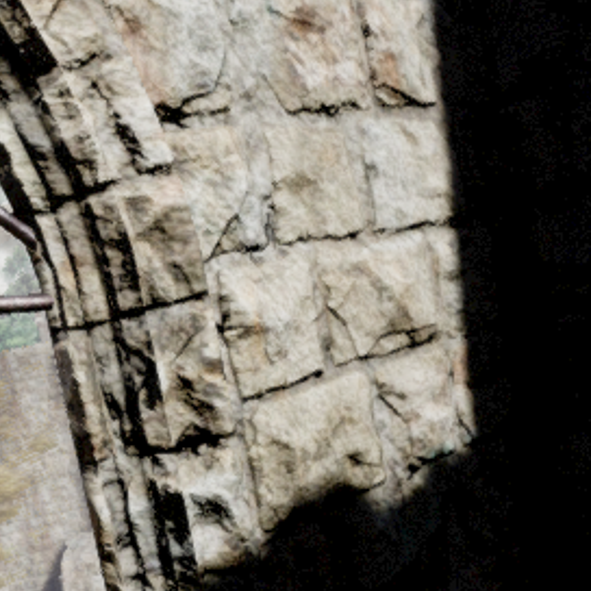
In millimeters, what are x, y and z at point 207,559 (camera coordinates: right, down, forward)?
(-239, 731, 1822)

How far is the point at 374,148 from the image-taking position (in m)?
2.56

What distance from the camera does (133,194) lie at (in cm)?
185

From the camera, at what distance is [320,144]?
2.39 meters

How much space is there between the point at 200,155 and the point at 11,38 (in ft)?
1.89

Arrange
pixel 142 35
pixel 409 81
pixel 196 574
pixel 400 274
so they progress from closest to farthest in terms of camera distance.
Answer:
pixel 196 574, pixel 142 35, pixel 400 274, pixel 409 81

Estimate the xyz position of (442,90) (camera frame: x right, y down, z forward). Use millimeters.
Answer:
(511, -726, 2866)

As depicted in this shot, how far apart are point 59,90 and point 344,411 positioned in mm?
1271

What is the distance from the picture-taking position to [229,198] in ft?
6.87

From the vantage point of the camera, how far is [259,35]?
228cm

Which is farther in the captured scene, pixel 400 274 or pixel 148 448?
pixel 400 274

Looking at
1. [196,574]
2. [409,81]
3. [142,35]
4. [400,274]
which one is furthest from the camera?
[409,81]

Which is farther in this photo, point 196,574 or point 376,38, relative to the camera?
point 376,38

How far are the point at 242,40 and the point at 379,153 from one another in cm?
63

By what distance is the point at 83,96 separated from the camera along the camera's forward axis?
1.81 meters

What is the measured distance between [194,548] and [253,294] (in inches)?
30.0

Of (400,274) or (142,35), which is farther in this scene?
(400,274)

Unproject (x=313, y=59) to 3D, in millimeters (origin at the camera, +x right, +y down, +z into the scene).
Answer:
(37, -730, 2423)

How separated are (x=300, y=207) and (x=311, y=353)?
0.46 meters

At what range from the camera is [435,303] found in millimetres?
2672

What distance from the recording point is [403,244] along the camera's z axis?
102 inches

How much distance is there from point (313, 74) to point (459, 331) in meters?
1.06

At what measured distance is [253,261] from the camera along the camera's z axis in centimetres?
212
